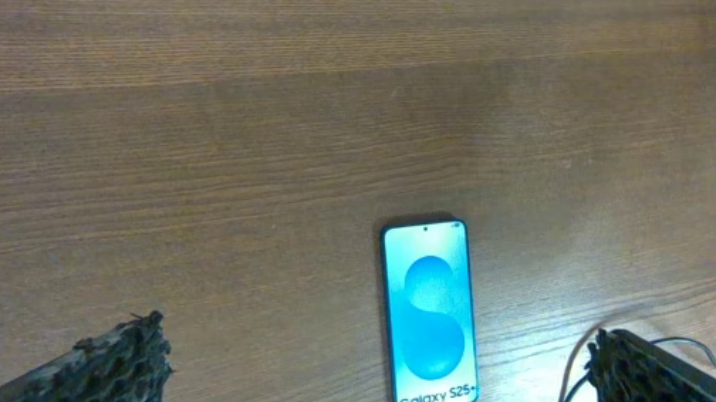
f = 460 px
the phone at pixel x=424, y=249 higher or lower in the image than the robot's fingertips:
higher
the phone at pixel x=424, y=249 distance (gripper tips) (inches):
11.2
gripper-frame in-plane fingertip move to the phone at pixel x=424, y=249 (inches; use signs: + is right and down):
1.1, 5.5
